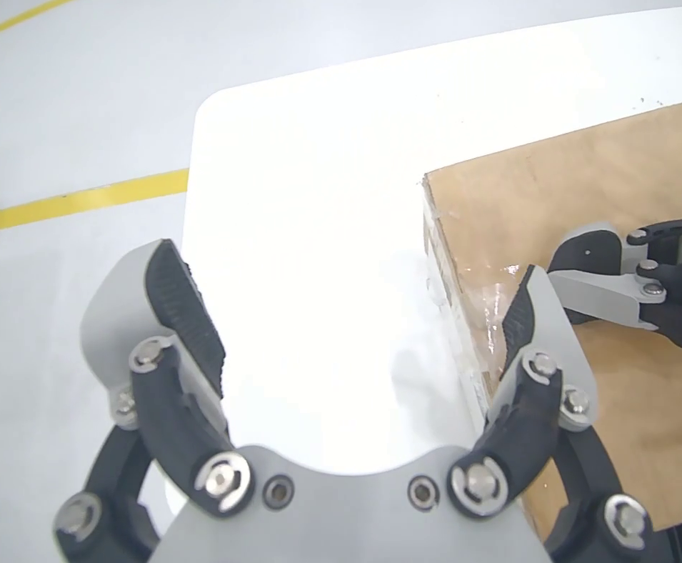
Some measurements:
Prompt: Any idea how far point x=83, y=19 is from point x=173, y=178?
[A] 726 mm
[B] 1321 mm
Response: B

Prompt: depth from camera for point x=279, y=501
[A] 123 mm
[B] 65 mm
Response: B

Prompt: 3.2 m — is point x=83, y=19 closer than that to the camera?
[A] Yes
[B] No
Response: A

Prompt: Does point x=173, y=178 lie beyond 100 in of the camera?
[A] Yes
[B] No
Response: B

